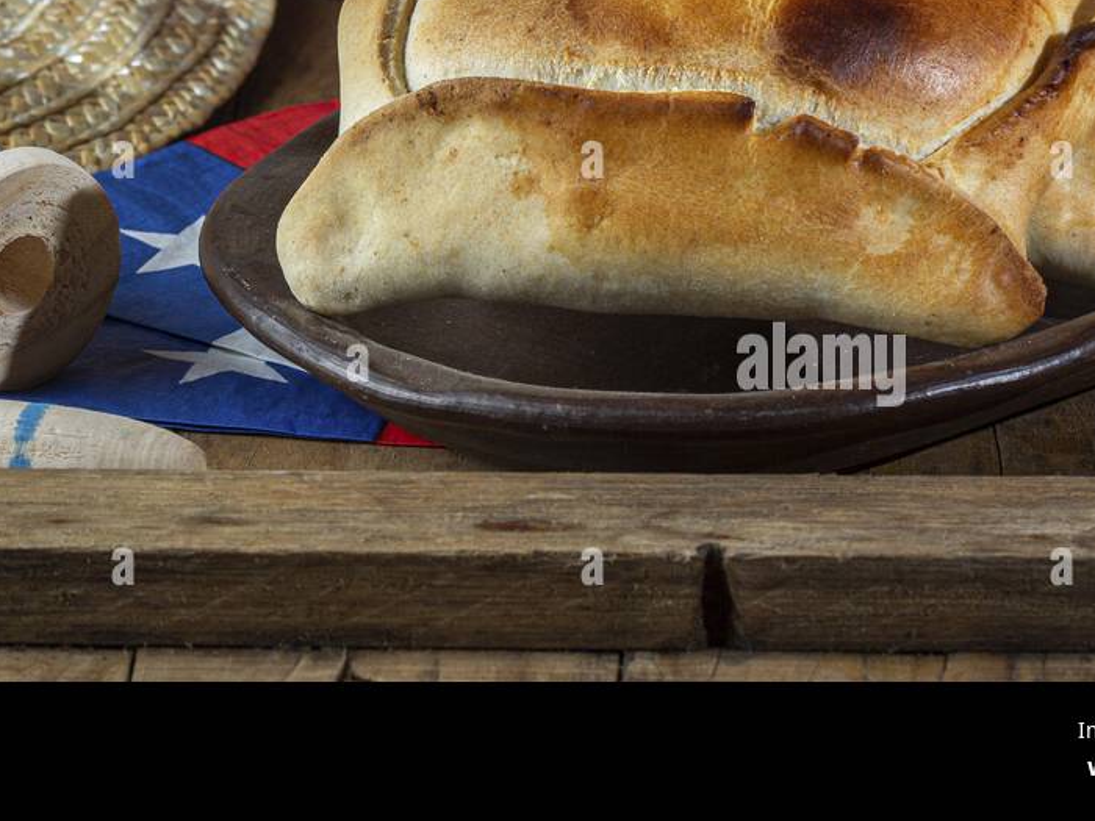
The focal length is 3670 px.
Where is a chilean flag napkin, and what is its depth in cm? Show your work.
Position in the image: (188, 318)
Edge pixels: (168, 147), (219, 427)
Size in pixels = sqrt((219 - 168)**2 + (427 - 147)**2) = 285 px
Real size ~ 5.6 cm
Depth = focal length * real size / size in pixels = 3670 * 5.6 / 285 = 72.1 cm
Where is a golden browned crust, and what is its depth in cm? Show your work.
Position in the image: (643, 215)
Edge pixels: (307, 183), (1028, 263)
Size in pixels = sqrt((1028 - 307)**2 + (263 - 183)**2) = 725 px
Real size ~ 12.5 cm
Depth = focal length * real size / size in pixels = 3670 * 12.5 / 725 = 63.3 cm
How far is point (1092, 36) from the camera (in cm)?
64.0
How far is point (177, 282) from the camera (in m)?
0.750
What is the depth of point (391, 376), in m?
0.633
